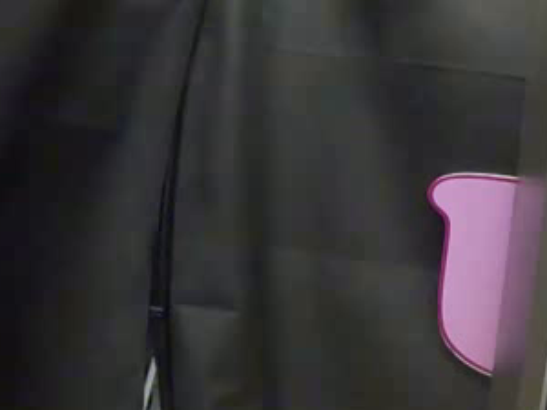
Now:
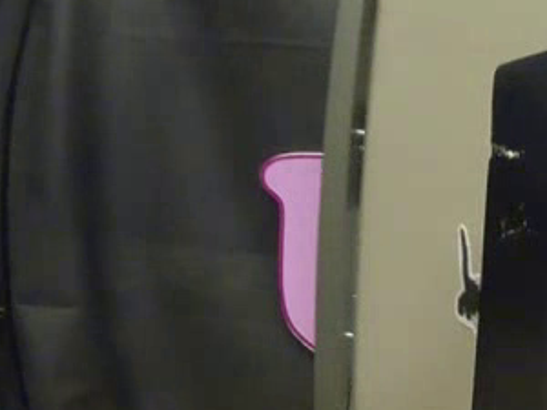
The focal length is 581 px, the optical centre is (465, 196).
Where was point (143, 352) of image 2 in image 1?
[297, 356]
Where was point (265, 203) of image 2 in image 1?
[431, 219]
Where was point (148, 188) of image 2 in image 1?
[318, 200]
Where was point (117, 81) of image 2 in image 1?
[288, 95]
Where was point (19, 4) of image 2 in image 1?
[188, 16]
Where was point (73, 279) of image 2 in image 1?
[236, 284]
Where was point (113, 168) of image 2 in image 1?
[283, 179]
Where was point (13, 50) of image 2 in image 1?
[183, 60]
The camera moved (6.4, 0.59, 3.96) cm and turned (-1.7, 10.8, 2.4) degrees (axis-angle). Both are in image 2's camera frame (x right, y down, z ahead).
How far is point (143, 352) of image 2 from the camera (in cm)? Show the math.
Same point in image 1: (297, 356)
Lens distortion: too large to triangulate
Depth by eye ~ 61.8 cm
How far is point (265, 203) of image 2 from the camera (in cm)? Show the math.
Same point in image 1: (431, 219)
Lens distortion: too large to triangulate
Depth by eye ~ 65.2 cm
